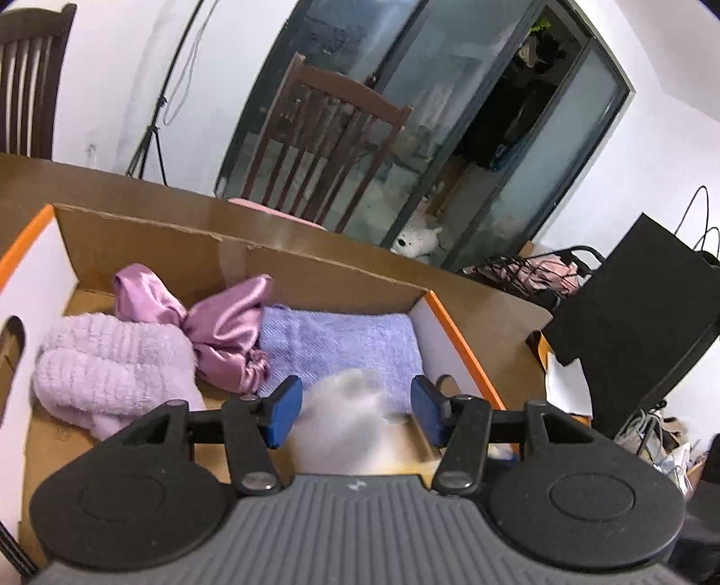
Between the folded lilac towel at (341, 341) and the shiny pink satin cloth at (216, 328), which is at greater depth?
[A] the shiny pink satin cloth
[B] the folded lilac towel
B
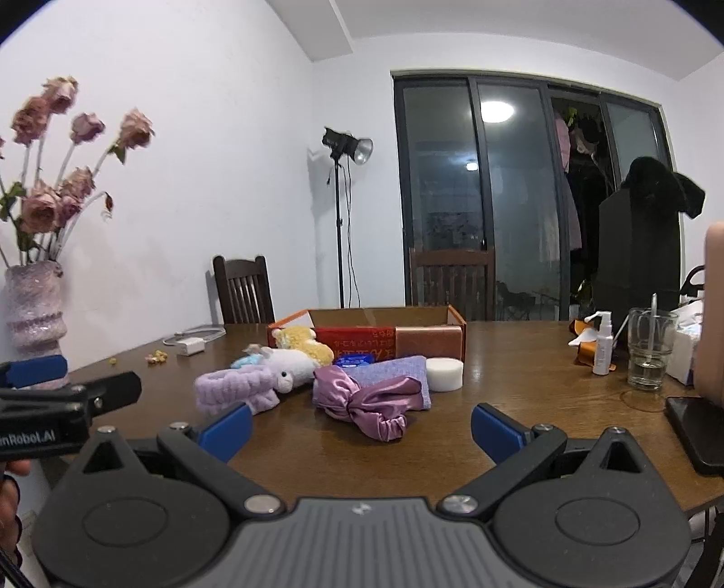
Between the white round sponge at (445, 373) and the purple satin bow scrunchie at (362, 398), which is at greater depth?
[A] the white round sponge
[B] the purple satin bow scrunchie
A
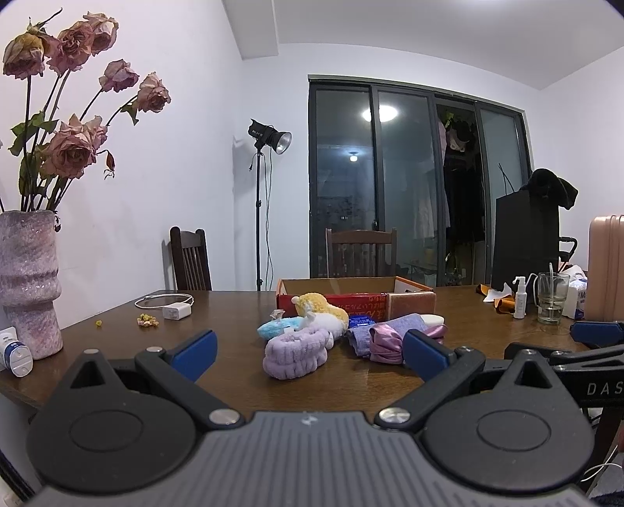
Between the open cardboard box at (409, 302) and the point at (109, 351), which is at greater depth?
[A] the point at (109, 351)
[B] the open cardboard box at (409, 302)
B
